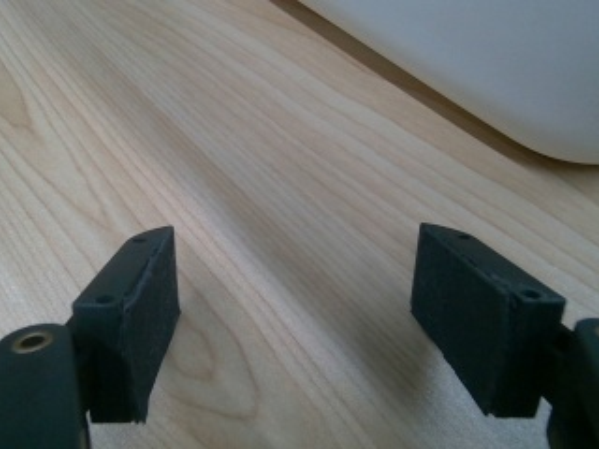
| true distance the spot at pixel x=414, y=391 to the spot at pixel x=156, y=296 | 6 cm. |
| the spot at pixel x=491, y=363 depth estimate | 7 cm. |
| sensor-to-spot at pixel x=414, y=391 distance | 10 cm. |
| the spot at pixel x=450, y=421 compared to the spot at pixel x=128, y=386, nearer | The spot at pixel x=128, y=386. |
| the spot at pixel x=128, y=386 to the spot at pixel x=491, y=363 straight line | 6 cm. |
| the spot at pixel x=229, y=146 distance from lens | 13 cm. |
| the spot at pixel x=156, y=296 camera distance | 7 cm. |
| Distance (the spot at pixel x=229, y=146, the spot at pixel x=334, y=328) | 7 cm. |
